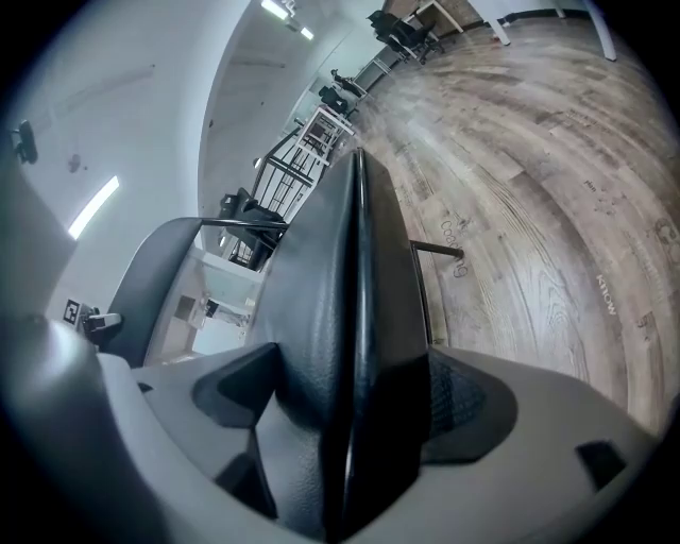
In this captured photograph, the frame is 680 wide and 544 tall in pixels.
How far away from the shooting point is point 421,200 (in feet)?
1.985

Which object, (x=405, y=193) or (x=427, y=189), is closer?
(x=427, y=189)

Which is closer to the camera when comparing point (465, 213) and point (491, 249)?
point (491, 249)

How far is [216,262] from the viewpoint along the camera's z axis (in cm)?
64.2

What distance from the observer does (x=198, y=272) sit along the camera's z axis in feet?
2.160

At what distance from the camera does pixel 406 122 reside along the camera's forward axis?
37.83 inches

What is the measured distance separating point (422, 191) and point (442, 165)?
15.7 centimetres

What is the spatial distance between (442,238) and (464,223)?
85 millimetres

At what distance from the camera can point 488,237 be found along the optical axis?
1.141 feet

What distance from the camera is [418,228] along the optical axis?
571mm

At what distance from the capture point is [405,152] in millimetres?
831

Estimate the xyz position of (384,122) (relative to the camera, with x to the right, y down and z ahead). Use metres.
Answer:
(0.462, -1.564, 1.361)

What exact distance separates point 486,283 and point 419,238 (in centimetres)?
28.3

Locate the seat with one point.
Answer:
[341,286]

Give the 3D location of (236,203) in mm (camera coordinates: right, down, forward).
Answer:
(-1138, -692, 1498)

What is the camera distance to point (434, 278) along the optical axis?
0.452 metres

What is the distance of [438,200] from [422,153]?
393 mm

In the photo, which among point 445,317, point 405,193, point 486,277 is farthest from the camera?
point 405,193
